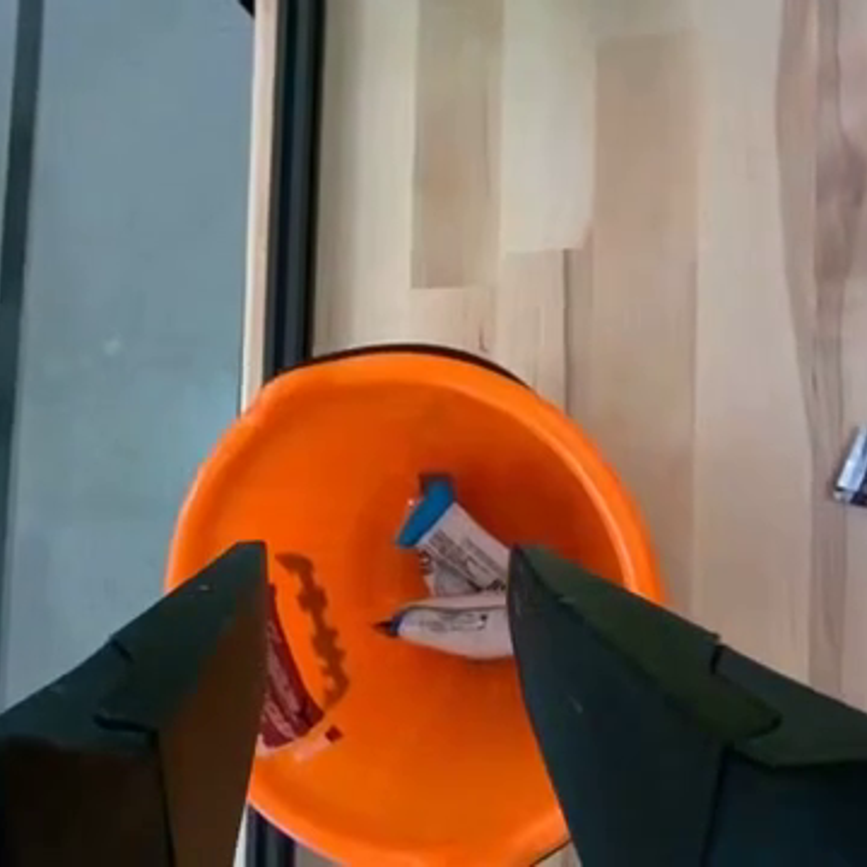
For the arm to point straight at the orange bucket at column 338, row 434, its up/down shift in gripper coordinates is 4.5 centimeters down.
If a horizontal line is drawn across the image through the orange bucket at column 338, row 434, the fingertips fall below it.
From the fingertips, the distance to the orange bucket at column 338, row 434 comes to 19.2 centimeters.
